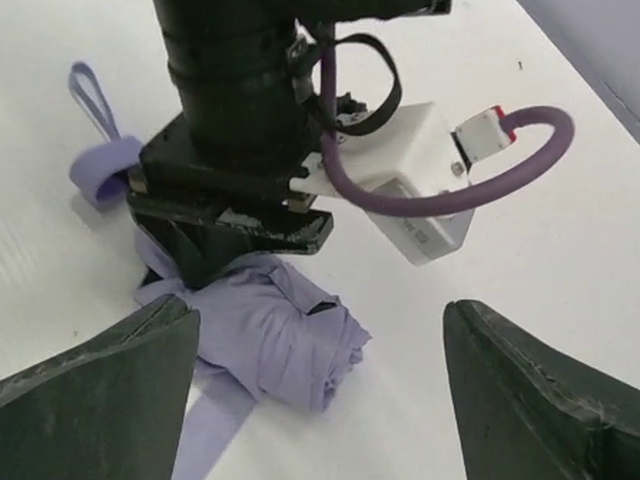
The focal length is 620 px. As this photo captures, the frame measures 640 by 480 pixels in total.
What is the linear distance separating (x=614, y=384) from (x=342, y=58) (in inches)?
17.70

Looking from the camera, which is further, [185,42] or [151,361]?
[185,42]

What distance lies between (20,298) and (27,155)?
9.3 centimetres

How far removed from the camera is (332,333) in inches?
13.21

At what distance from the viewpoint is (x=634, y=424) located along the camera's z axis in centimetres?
7.1

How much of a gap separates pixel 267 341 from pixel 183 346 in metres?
0.198

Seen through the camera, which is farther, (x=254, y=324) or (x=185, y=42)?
(x=254, y=324)

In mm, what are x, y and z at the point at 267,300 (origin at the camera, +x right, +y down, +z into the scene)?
(-28, 32, 331)

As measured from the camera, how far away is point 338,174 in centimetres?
24.5

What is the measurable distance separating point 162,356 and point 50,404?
0.040m

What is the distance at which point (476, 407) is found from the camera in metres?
0.120

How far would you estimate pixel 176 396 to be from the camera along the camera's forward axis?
133mm

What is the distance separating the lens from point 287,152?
0.887 feet

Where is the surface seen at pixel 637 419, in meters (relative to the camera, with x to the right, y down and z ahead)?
(0.038, 0.022, 0.074)

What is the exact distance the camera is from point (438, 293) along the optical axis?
43.9 cm

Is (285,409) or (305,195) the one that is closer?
(305,195)

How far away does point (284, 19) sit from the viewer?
24.2 cm
